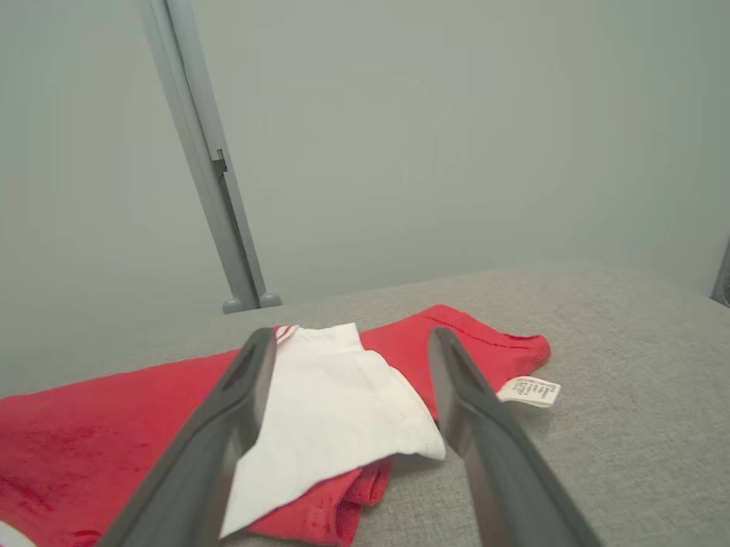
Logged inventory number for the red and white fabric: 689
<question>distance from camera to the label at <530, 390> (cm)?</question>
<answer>21.6 centimeters</answer>
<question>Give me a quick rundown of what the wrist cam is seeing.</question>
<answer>A red and white piece of fabric lies on a grey textured surface, with a small white printed tag sticking out on the right. Two grey gripper fingers reach in from the bottom of the frame. Behind it all is a plain pale wall or panel with a metallic vertical strip on the left.</answer>
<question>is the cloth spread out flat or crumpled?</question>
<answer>It's crumpled, with parts folded over each other.</answer>
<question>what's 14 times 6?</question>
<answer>84</answer>
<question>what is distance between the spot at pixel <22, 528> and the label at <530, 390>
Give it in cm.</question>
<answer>27.6 centimeters</answer>
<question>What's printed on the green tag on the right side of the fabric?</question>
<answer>The tag is white, not green, and its small print is too fine to read here.</answer>
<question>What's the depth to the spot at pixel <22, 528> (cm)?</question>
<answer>16.2 centimeters</answer>
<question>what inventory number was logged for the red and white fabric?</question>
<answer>689</answer>
